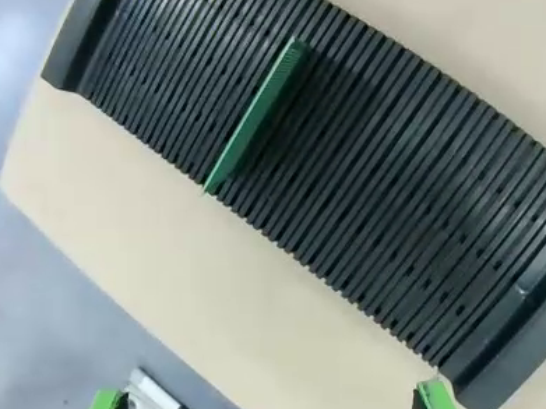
The distance between the lens and the rack near (387, 179) is 14.0 inches.
Judging by eye, pixel (490, 45) is 13.3 inches from the camera.
The direct distance between pixel (24, 328) and the rack near (387, 179) works out to 77.5 inches.
The depth of pixel (321, 0) is 14.2 inches.
Relative to the camera, pixel (277, 282) sits at a depth of 16.1 inches.
Between pixel (24, 328) and pixel (233, 325), the one more in the foreground is pixel (233, 325).
